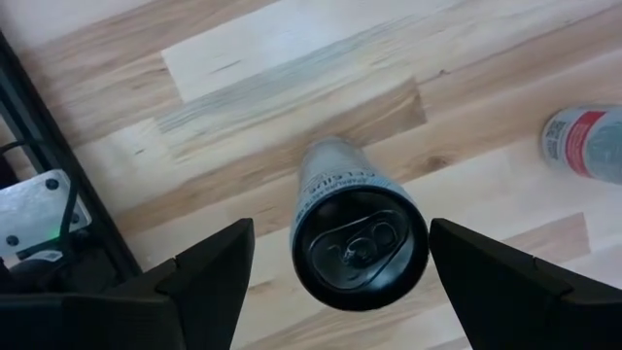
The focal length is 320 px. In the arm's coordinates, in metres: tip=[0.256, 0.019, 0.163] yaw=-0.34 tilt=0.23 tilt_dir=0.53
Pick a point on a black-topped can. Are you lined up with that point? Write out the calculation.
Black-topped can: at (360, 228)
Where the gripper would land: (340, 230)
Error right in the image ≈ 0.006 m
Error up in the image ≈ 0.001 m
Image right, in the arm's axes = (cos(yaw), sin(yaw)) = (cos(-0.34), sin(-0.34)) = (0.943, -0.333)
Image up, in the arm's axes = (-sin(yaw), cos(yaw)) = (0.333, 0.943)
Move = error right * image right + error up * image up = 0.006 * (0.943, -0.333) + 0.001 * (0.333, 0.943) = (0.006, -0.001) m
New position = tip + move = (0.256, 0.019) + (0.006, -0.001) = (0.262, 0.018) m
Distance to move = sqrt(0.006^2 + (-0.001)^2) = 0.006 m
Lined up (within 0.02 m)? 0.006 < 0.02, so yes
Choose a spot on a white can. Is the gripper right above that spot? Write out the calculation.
White can: at (581, 135)
Where the gripper would land: (340, 230)
Error right in the image ≈ 0.204 m
Error up in the image ≈ 0.029 m
Image right, in the arm's axes = (cos(yaw), sin(yaw)) = (cos(-0.34), sin(-0.34)) = (0.943, -0.333)
Image up, in the arm's axes = (-sin(yaw), cos(yaw)) = (0.333, 0.943)
Move = error right * image right + error up * image up = 0.204 * (0.943, -0.333) + 0.029 * (0.333, 0.943) = (0.202, -0.041) m
New position = tip + move = (0.256, 0.019) + (0.202, -0.041) = (0.458, -0.022) m
Distance to move = sqrt(0.202^2 + (-0.041)^2) = 0.206 m
Lined up (within 0.02 m)? 0.206 >= 0.02, so no
